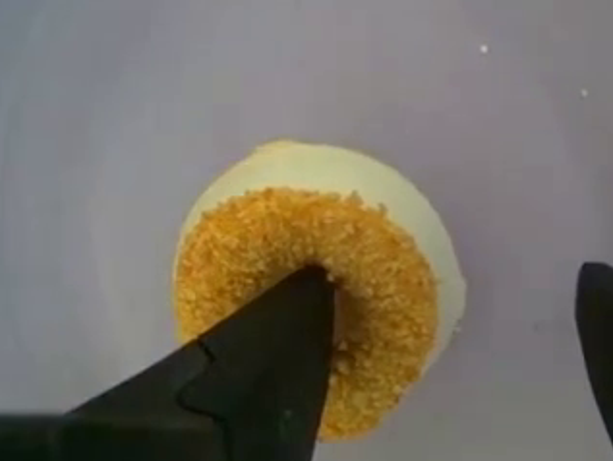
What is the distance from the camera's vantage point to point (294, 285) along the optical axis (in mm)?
96

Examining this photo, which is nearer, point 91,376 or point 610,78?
point 610,78

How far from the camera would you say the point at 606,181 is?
4.67 inches

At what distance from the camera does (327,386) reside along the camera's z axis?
108 mm

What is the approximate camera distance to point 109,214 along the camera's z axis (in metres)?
0.16

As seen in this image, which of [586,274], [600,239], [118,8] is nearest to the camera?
[586,274]

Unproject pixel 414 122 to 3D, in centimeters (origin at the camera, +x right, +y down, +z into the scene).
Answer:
(2.4, -2.3, 13.4)

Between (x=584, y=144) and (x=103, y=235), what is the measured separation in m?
0.11

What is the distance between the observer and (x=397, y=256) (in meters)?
0.10

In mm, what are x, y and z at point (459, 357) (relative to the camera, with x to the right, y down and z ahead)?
(33, 27, 132)

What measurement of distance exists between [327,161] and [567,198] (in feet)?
0.17

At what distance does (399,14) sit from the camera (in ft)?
0.44

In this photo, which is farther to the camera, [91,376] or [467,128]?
[91,376]

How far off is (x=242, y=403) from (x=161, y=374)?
0.01 metres

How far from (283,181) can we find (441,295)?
3.2cm

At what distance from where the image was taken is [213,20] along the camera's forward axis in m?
0.15

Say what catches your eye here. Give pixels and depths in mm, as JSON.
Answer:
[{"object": "orange mini donut", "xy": [383, 285], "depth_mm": 100}]

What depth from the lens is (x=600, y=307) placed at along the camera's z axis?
0.09 metres
